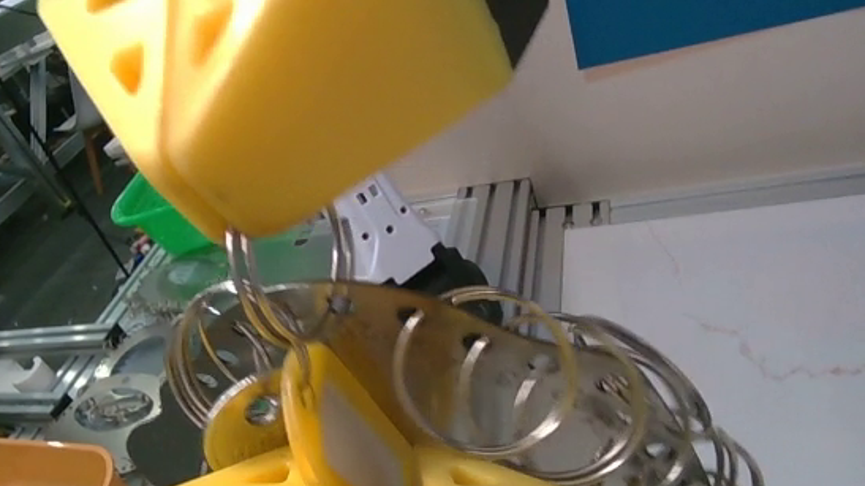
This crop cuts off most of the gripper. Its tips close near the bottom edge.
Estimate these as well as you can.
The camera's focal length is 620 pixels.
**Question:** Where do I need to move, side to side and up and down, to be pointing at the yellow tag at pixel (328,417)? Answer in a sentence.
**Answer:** 0.6 centimeters to the left and 1.8 centimeters up should do it.

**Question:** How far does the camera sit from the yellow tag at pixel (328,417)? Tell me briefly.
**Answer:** Around 7.9 centimeters.

